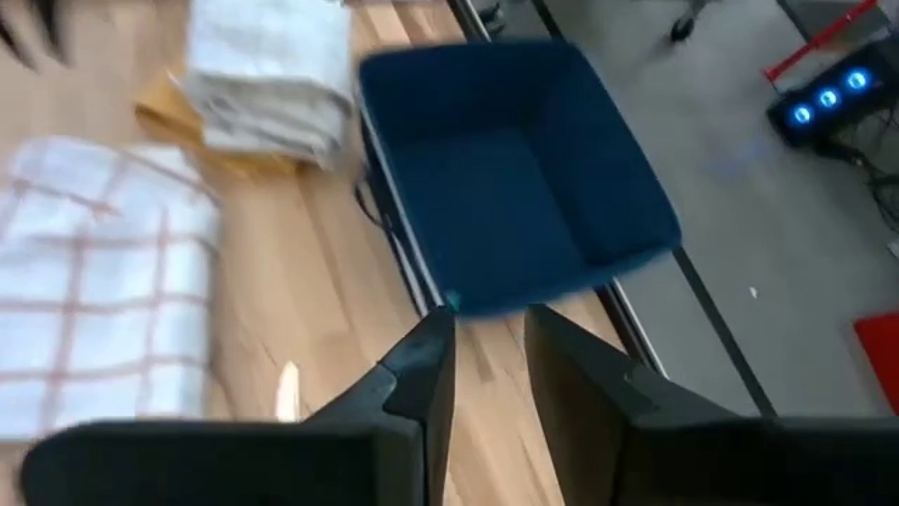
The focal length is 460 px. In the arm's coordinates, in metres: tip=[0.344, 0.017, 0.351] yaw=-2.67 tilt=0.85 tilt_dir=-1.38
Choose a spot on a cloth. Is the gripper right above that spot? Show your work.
Cloth: pixel (110, 211)
Going straight down, the gripper lands at: (341, 434)
Error right in the picture ≈ -0.219 m
Error up in the picture ≈ 0.171 m
Picture right, in the arm's axes = (cos(yaw), sin(yaw)) = (cos(-2.67), sin(-2.67)) = (-0.891, -0.454)
Picture up, in the arm's axes = (-sin(yaw), cos(yaw)) = (0.454, -0.891)
Move = error right · picture right + error up · picture up = -0.219 · (-0.891, -0.454) + 0.171 · (0.454, -0.891) = (0.273, -0.053) m
Target = tip + move = (0.344, 0.017) + (0.273, -0.053) = (0.617, -0.036) m
Length of the move = √(0.273² + (-0.053)²) = 0.278 m
Lined up (within 0.02 m)? 0.278 ≥ 0.02, so no
